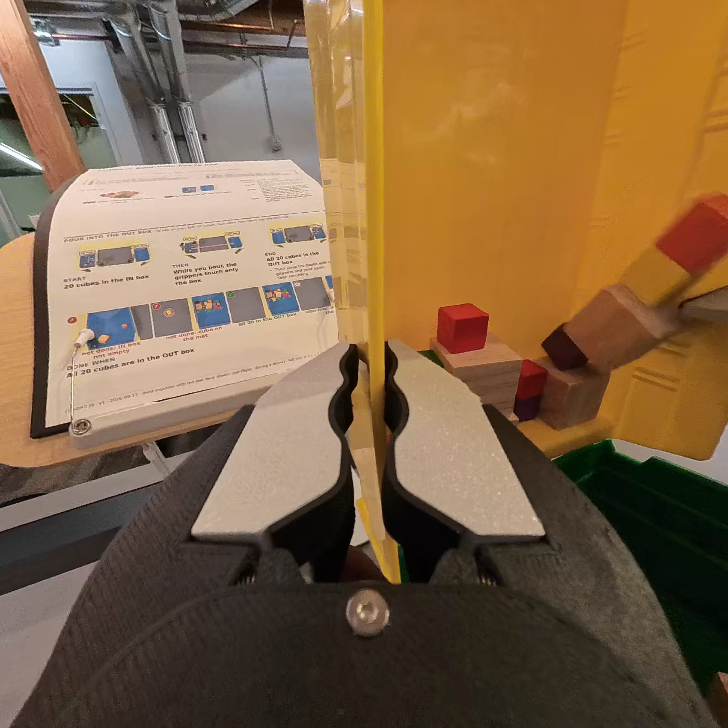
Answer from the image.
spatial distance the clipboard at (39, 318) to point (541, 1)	0.40 m
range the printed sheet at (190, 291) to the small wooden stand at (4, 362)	0.15 m
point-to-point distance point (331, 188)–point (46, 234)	0.36 m
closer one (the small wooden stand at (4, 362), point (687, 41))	point (687, 41)
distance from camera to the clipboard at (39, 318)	0.30 m
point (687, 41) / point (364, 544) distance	0.40 m
